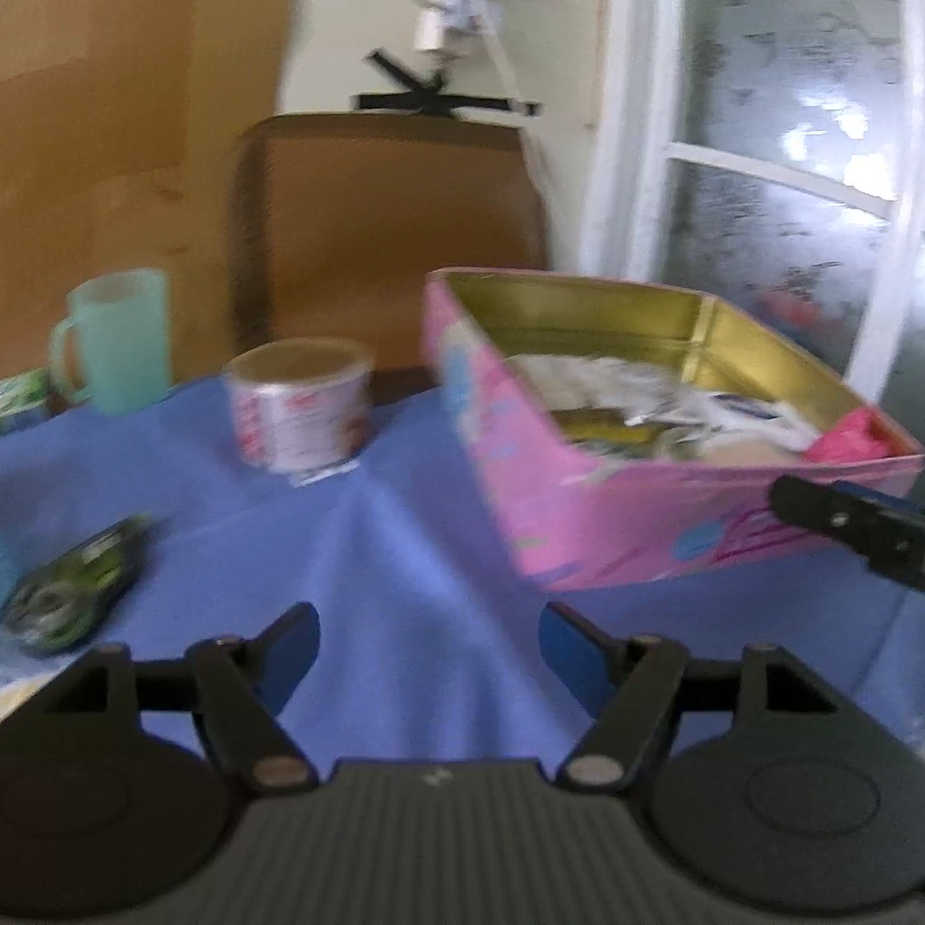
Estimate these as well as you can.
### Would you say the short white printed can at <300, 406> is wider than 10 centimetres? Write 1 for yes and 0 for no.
0

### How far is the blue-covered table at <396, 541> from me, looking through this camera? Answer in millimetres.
241 millimetres

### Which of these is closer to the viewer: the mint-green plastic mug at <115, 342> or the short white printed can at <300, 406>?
the short white printed can

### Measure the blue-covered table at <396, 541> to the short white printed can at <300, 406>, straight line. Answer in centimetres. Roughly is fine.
9 centimetres

